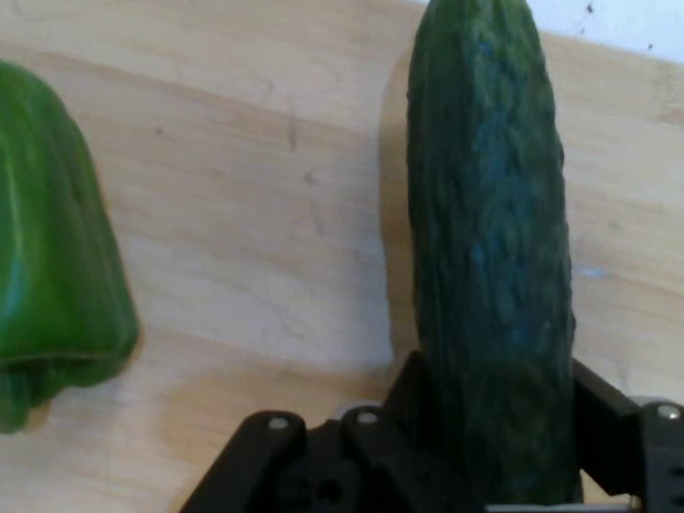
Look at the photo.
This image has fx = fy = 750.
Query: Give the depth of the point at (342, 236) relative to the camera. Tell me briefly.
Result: Close to 22.9 centimeters.
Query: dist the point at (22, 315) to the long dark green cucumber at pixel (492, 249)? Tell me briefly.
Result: Around 10.1 centimeters, point to point.
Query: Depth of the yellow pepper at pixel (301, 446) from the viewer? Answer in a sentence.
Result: This photo doesn't show any yellow pepper.
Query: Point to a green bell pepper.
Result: (27, 249)
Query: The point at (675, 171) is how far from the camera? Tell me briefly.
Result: Somewhere near 23.1 centimeters.
